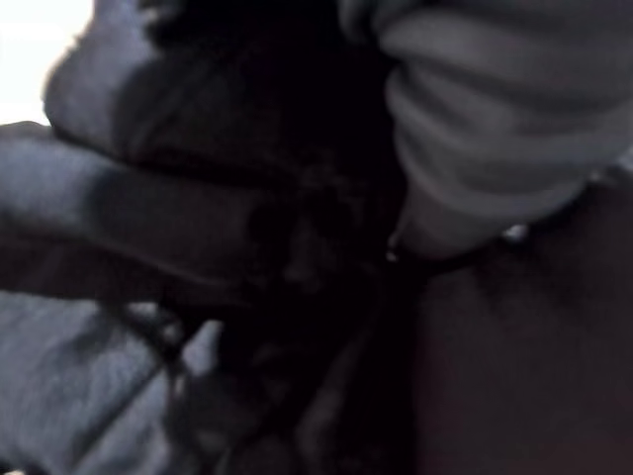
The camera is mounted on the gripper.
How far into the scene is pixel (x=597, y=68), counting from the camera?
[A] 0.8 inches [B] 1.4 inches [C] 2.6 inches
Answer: [C] 2.6 inches
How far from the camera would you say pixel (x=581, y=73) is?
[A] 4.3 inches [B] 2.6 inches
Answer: [B] 2.6 inches
